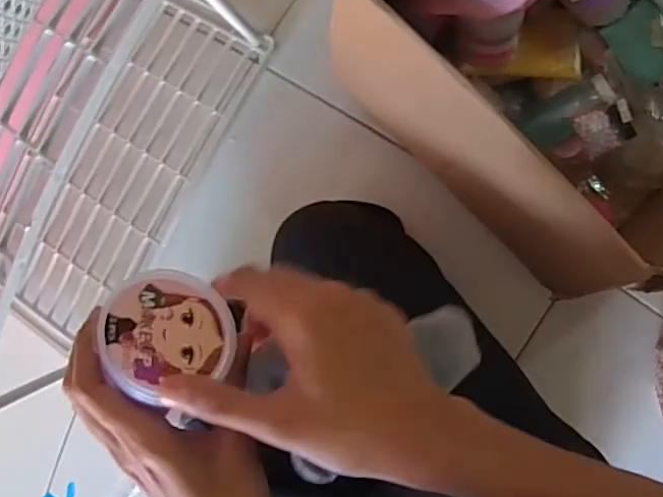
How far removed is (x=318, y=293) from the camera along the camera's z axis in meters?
0.269

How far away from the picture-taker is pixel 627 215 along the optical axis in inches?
22.39

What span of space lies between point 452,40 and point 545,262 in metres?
0.220

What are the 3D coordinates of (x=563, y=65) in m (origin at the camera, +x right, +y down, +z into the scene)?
(0.205, -0.171, 0.528)

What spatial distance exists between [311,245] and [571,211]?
0.227m

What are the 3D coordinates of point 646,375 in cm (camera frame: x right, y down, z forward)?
(32.8, 13.2, 58.9)

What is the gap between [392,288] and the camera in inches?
19.97

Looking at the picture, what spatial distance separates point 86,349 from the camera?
0.266m

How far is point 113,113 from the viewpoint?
65.6cm

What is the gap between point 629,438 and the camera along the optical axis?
1.945 feet

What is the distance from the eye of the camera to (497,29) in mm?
504

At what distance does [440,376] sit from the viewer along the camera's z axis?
33.2 cm

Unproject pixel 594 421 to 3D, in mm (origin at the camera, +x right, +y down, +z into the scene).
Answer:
(272, 180, 596)

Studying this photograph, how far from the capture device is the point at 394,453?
0.815 feet
